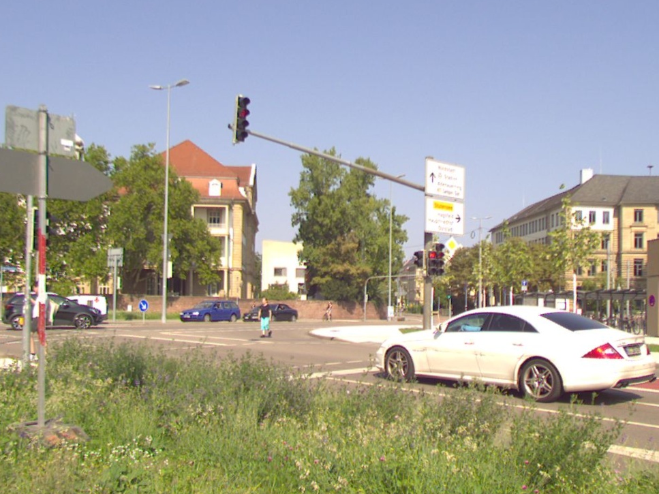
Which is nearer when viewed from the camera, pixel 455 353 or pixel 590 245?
pixel 455 353

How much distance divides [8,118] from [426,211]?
17687mm

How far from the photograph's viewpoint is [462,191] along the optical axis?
2343 cm

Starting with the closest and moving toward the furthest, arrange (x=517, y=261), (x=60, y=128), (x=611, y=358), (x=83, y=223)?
1. (x=60, y=128)
2. (x=611, y=358)
3. (x=517, y=261)
4. (x=83, y=223)

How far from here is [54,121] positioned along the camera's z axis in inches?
228

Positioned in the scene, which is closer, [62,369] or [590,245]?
[62,369]

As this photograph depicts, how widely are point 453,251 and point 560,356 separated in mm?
13235

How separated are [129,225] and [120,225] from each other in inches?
46.8

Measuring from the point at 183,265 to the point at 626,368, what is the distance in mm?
70714

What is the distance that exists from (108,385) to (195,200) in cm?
7357

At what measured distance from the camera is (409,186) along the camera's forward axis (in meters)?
22.1

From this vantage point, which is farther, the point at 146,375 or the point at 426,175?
the point at 426,175

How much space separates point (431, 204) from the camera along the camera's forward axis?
22.4 m

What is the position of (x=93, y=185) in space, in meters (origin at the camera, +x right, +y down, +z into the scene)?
(-2.10, -0.52, 6.08)

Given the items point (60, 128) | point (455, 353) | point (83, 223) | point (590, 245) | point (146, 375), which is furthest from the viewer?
point (83, 223)

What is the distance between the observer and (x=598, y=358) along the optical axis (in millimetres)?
9706

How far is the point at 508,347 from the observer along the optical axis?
1046 centimetres

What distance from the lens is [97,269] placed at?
7329cm

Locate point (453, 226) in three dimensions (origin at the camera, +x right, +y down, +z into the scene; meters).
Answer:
(4.20, -0.67, 23.06)

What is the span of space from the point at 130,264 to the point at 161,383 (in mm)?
70232

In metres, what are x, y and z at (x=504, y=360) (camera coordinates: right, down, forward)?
(2.73, 1.71, 10.50)

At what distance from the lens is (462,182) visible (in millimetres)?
23488

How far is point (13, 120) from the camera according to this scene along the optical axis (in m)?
5.61
